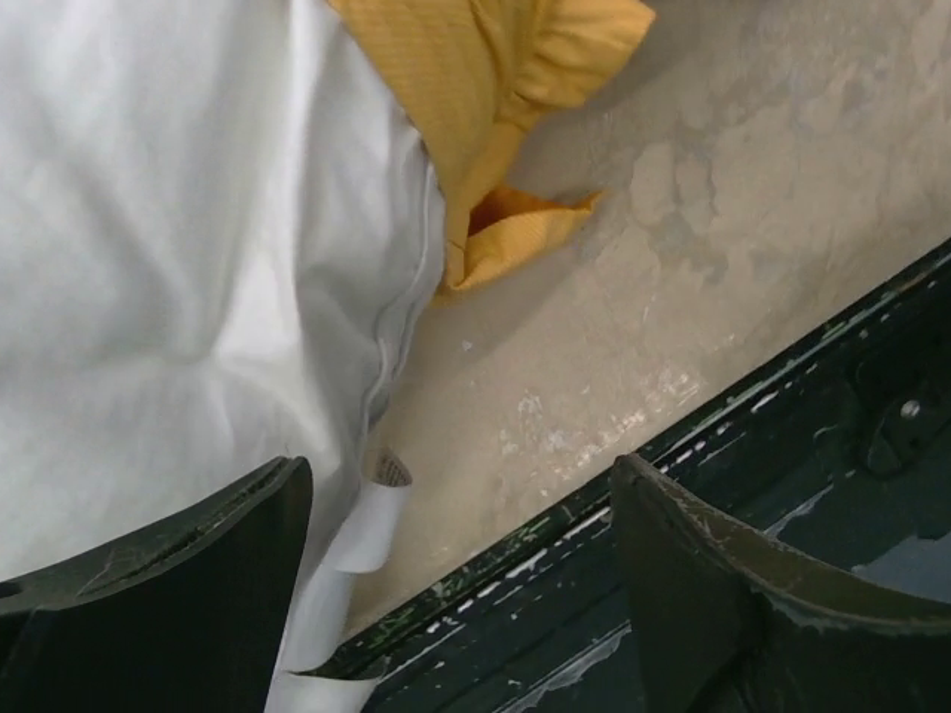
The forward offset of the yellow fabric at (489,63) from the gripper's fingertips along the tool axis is 4.7 in.
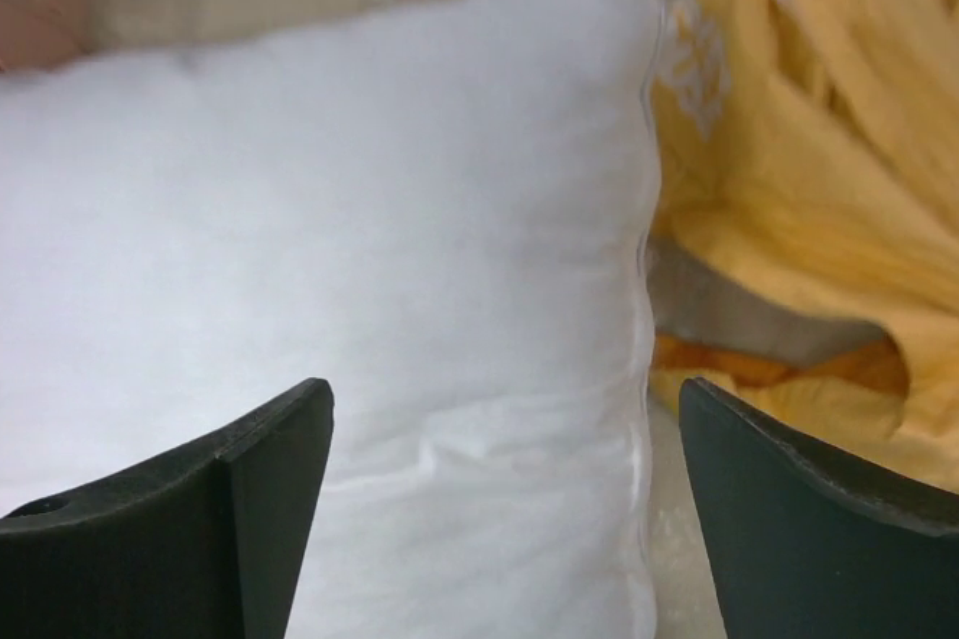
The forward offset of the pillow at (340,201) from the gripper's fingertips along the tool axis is 3.7 in.
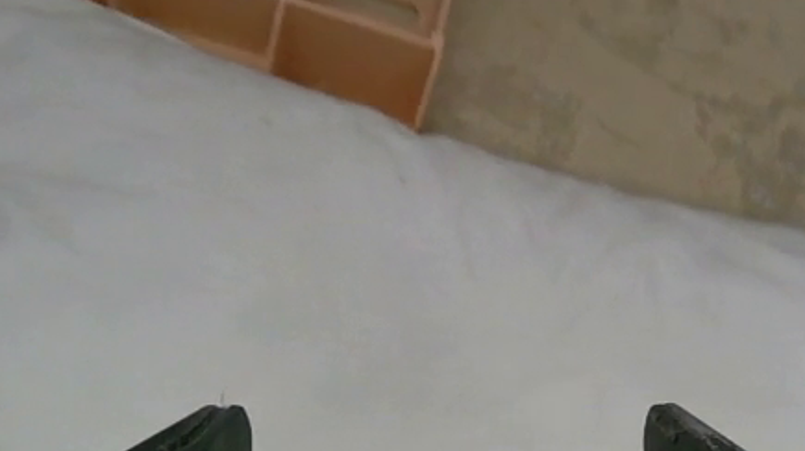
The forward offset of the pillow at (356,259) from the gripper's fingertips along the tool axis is 4.4 in.
